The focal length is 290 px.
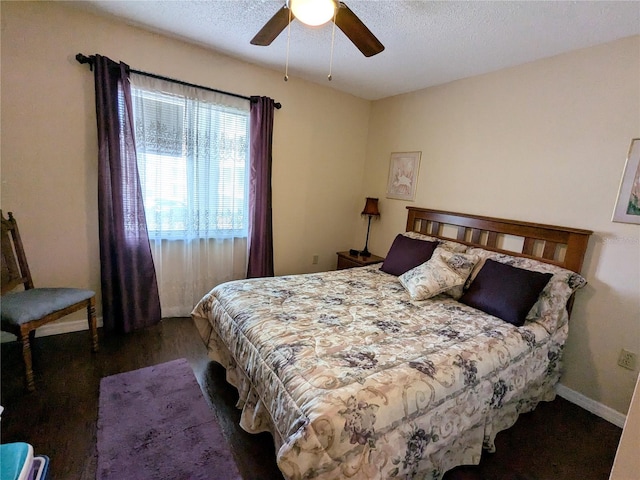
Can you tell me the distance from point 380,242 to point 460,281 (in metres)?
1.52

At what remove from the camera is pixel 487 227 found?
251 centimetres

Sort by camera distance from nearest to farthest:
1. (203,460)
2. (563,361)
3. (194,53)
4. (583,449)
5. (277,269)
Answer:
1. (203,460)
2. (583,449)
3. (563,361)
4. (194,53)
5. (277,269)

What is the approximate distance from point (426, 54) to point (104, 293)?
3256 mm

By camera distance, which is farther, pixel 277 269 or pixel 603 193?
pixel 277 269

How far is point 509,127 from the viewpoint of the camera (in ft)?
7.95

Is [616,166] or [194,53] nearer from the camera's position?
[616,166]

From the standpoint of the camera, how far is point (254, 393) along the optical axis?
5.09 feet

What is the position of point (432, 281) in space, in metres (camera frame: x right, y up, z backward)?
(0.84, -0.31, -2.16)

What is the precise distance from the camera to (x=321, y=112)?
335 centimetres

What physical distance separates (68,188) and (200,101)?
1277 millimetres

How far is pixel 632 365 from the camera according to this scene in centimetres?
186

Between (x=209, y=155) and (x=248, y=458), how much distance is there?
2.39 metres

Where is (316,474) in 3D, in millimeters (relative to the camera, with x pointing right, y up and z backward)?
(-12, -813, -1004)

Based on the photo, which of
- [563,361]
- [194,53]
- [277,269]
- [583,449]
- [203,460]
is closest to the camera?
[203,460]

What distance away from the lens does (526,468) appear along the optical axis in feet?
4.99

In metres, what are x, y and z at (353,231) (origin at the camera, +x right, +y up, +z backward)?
(0.46, 0.12, -4.00)

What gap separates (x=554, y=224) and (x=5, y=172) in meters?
3.99

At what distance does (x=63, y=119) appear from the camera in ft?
7.10

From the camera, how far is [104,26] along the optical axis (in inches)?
86.6

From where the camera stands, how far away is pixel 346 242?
3961 mm

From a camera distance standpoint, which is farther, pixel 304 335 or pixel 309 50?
pixel 309 50

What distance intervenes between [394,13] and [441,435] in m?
2.35
